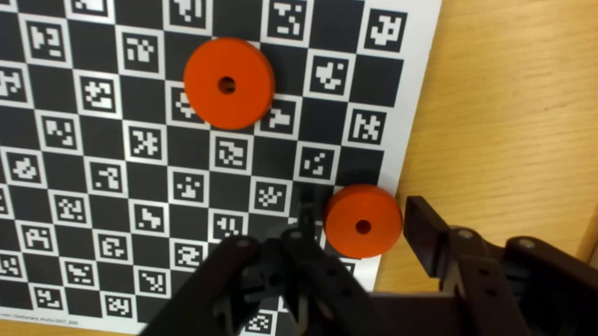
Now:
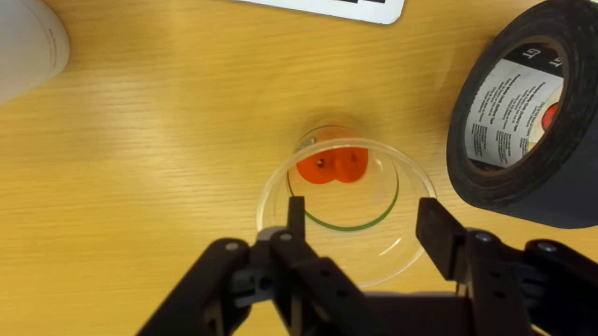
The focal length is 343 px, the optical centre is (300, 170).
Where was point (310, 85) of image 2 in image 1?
out of view
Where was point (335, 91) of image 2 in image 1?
out of view
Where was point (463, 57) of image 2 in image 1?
out of view
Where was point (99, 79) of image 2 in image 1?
out of view
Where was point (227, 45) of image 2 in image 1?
out of view
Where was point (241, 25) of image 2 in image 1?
out of view
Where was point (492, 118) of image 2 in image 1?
out of view
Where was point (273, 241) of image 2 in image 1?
on the gripper
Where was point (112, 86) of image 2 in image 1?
out of view
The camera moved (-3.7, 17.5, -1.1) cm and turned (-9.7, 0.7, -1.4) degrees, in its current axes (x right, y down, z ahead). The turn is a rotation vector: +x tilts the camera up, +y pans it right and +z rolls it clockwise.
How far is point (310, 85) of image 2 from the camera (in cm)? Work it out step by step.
Match in image 1: out of view, so can't triangulate
Depth by eye: about 25.7 cm
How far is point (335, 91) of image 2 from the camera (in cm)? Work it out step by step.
Match in image 1: out of view, so can't triangulate
Depth by eye: about 25.9 cm
